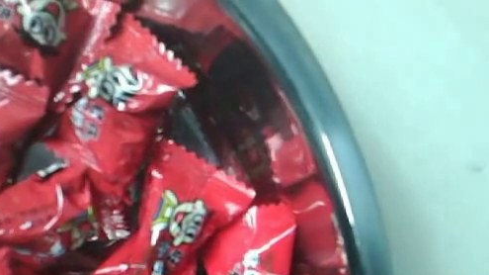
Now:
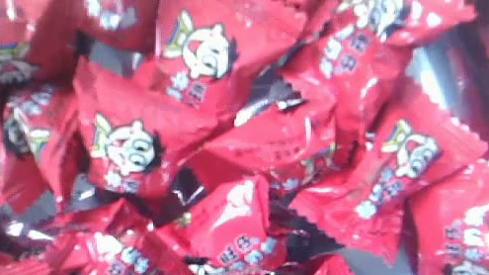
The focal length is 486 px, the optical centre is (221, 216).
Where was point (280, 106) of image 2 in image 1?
[40, 175]
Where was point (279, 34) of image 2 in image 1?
[25, 106]
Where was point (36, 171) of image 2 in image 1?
out of view
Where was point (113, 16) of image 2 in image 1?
out of view
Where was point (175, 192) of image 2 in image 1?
out of view
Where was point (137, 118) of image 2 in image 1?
out of view
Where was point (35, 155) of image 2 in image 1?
out of view
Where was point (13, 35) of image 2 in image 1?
out of view
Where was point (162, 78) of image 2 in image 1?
out of view
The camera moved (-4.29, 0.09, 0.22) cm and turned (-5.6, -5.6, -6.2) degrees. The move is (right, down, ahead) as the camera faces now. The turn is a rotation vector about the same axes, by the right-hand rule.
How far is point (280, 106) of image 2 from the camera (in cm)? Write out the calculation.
Match in image 1: (40, 175)
Lens distortion: small
With the camera's turn undone = (40, 175) rotated by (5.6, 5.6, 6.2) degrees = (98, 112)
Parallax in x = 98 - 280 = -182 px
Pixels from centre = 98 - 221 = -123 px
Depth = (focal length · move right - pixels from centre · move ahead) / parallax = (486 · (-4.29) - (-123) · 0.22) / (-182) = (-2084.94 - (-27.06)) / (-182) = -2057.88 / (-182) = 11.3 cm
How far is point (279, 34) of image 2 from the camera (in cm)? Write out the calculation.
Match in image 1: (25, 106)
Lens distortion: small
With the camera's turn undone = (25, 106) rotated by (5.6, 5.6, 6.2) degrees = (89, 41)
Parallax in x = 89 - 279 = -190 px
Pixels from centre = 89 - 221 = -132 px
Depth = (focal length · move right - pixels from centre · move ahead) / parallax = (486 · (-4.29) - (-132) · 0.22) / (-190) = (-2084.94 - (-29.04)) / (-190) = -2055.9 / (-190) = 10.8 cm
